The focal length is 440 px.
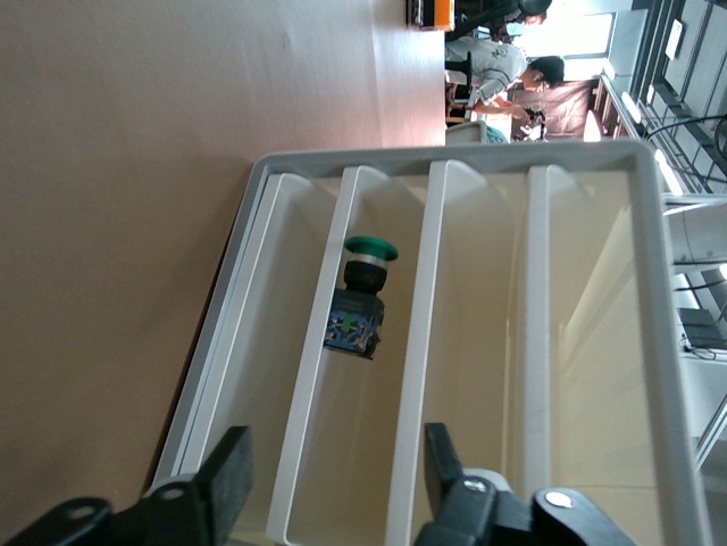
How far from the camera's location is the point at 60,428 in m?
0.206

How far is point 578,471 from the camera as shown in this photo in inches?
10.18

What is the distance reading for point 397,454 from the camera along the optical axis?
0.761 ft

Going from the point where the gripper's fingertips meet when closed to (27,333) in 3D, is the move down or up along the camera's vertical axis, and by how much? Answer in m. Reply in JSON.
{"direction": "up", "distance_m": 0.038}

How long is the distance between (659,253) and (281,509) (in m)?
0.251

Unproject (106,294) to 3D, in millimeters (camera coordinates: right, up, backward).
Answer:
(-134, -8, -225)

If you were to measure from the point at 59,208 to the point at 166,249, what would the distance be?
0.231 ft

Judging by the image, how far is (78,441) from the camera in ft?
0.707

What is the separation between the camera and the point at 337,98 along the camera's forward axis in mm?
512

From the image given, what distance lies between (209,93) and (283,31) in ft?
0.435

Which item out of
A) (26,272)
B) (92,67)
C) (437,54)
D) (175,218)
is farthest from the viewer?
(437,54)

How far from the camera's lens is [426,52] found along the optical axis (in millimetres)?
1033

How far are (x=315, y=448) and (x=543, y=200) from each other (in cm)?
20.8

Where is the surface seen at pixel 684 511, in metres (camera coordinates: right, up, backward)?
(0.143, -0.105, -0.197)

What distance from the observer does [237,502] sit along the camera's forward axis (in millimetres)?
141

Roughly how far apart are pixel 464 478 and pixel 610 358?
0.197 meters

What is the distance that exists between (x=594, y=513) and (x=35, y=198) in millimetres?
232

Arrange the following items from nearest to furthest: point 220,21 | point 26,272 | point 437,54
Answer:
point 26,272 → point 220,21 → point 437,54

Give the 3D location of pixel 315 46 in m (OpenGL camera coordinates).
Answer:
(-0.053, 0.236, -0.445)

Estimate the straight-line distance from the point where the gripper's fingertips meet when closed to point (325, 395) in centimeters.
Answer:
10.8

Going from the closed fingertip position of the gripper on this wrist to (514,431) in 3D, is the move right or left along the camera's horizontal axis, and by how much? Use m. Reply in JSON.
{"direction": "right", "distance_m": 0.089}

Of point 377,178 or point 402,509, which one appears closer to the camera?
point 402,509

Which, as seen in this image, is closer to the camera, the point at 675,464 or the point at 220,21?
the point at 675,464

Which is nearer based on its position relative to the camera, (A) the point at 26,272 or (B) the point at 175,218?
(A) the point at 26,272

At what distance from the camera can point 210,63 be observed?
0.958 feet

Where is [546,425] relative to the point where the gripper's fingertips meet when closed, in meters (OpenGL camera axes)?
(0.103, -0.014, -0.061)

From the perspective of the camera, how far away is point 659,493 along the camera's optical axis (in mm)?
205
